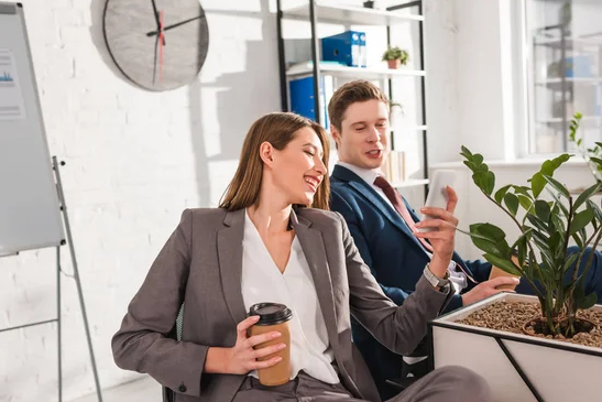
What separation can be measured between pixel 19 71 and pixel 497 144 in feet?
10.2

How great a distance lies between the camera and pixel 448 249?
53.2 inches

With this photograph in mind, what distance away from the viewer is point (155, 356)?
1257 millimetres

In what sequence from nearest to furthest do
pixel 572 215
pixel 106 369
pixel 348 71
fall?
pixel 572 215, pixel 106 369, pixel 348 71

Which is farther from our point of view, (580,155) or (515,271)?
(580,155)

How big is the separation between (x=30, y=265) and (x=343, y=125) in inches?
60.5

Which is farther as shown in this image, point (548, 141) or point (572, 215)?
point (548, 141)

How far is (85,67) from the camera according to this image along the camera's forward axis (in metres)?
2.85

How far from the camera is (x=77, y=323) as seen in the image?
2.84 meters

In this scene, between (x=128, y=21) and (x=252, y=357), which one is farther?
(x=128, y=21)

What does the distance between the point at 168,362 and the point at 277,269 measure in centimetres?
31

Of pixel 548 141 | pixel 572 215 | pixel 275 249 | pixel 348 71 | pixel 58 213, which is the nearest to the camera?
pixel 572 215

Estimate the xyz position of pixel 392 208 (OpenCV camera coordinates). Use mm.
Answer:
(281, 24, 1928)

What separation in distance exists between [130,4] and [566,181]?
2.62 metres

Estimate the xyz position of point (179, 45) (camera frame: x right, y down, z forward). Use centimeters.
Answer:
(-60, -77, 313)

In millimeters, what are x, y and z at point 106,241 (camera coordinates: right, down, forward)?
(-902, 189, 2926)

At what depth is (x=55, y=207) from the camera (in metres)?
2.41

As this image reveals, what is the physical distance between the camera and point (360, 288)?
1.52m

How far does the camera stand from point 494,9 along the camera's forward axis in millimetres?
4231

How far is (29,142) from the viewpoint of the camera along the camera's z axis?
2363 millimetres

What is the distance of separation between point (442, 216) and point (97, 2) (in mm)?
2179

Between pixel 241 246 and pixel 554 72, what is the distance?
357 cm

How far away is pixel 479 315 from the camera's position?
1.19 m
